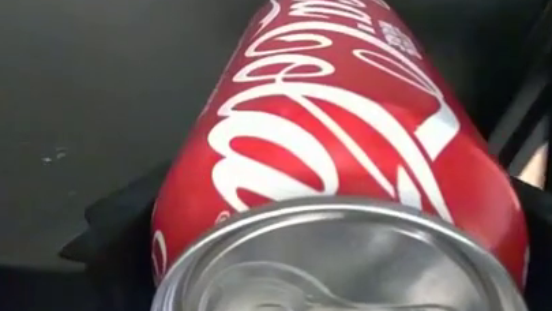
My hand camera: how far up or down to the red can from my aim (millimeters)?
=> up 29 millimeters
